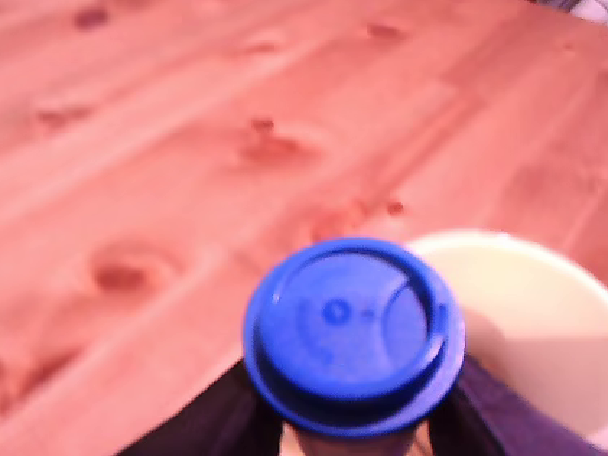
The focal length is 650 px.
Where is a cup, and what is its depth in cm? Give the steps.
Position in the image: (354, 328)
Edge pixels: (291, 257), (417, 425)
Span in the image = √((417 - 291)² + (425 - 257)²) = 210 px
Physical span ≈ 3.4 cm
Distance from the camera = focal length × physical span / span in the image = 650 × 3.4 / 210 = 10.5 cm
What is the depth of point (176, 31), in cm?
50.3
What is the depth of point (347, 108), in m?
0.438
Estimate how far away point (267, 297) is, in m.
0.106
